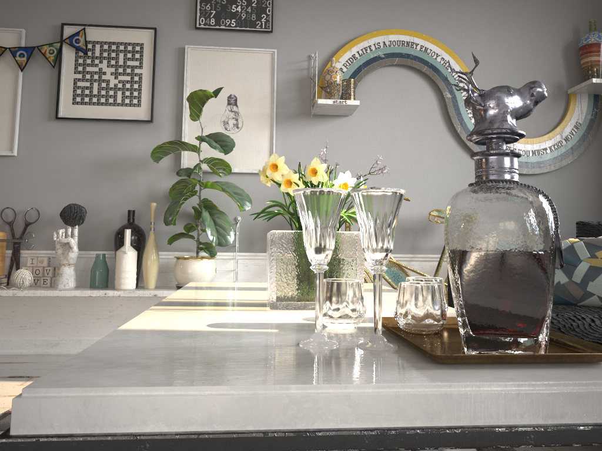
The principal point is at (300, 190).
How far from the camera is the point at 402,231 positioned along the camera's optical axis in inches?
131

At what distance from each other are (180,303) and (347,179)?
49 centimetres

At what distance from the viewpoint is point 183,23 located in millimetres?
3324

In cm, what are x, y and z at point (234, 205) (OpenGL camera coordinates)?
(-41, -10, -324)

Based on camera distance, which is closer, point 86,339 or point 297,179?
point 297,179

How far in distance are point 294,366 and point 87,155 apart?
2906 mm

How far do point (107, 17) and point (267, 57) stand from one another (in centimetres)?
104

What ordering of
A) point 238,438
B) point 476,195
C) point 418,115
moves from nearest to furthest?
point 238,438 → point 476,195 → point 418,115

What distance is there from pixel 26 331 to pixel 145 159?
1218 millimetres

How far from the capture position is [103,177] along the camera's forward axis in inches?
125

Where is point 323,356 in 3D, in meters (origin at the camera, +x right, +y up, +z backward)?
(0.03, -0.22, -0.68)

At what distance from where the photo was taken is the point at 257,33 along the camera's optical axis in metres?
3.37

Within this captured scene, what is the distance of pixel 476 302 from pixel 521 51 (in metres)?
3.29

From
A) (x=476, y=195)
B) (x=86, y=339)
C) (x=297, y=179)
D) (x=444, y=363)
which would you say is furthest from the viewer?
(x=86, y=339)

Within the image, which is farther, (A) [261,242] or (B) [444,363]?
(A) [261,242]

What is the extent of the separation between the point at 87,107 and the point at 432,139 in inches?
86.0

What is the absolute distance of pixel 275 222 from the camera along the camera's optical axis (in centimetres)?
325

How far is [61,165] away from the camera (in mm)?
3165

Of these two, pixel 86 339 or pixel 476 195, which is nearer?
pixel 476 195

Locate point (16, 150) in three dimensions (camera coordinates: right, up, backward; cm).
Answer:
(-171, 24, -313)

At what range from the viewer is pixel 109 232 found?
10.3 feet

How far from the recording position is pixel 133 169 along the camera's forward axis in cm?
320

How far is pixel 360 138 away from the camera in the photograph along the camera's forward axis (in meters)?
3.36
